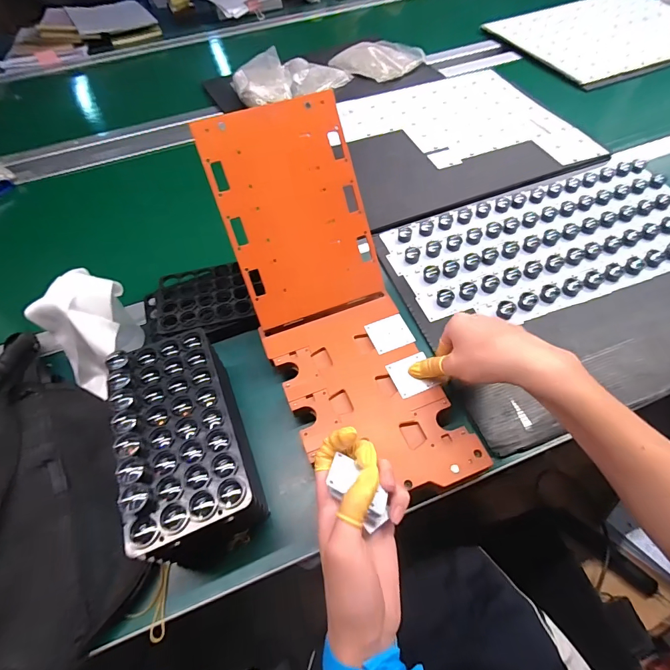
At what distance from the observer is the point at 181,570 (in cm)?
36.1

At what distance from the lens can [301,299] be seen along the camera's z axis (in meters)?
0.46

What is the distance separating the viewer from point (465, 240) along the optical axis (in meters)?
0.57

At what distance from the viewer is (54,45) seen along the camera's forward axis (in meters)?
1.04

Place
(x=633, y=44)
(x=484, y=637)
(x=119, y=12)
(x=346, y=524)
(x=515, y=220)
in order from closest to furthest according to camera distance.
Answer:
(x=346, y=524)
(x=484, y=637)
(x=515, y=220)
(x=633, y=44)
(x=119, y=12)

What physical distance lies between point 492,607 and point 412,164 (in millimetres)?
652

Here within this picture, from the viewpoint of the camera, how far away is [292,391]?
0.42 metres

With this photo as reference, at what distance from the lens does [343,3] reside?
119.5 cm

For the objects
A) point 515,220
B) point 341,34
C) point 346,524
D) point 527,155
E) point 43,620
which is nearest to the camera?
point 346,524

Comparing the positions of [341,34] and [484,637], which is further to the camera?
[341,34]

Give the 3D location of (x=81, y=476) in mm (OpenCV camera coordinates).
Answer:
(-269, 151, 408)

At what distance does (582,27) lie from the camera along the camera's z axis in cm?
95.6

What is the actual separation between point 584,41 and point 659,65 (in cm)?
17.2

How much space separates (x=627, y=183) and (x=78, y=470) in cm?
86.2

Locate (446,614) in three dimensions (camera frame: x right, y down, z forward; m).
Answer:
(0.129, 0.323, 0.444)

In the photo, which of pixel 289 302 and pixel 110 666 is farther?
pixel 110 666

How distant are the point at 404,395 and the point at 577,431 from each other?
0.16 meters

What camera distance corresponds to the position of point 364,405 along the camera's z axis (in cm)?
41.1

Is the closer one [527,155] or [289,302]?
[289,302]

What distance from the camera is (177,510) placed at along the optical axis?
1.008 ft

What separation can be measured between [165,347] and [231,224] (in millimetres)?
151

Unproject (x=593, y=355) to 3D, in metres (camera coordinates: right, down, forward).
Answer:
(0.301, 0.024, 0.446)

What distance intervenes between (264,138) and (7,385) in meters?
0.41
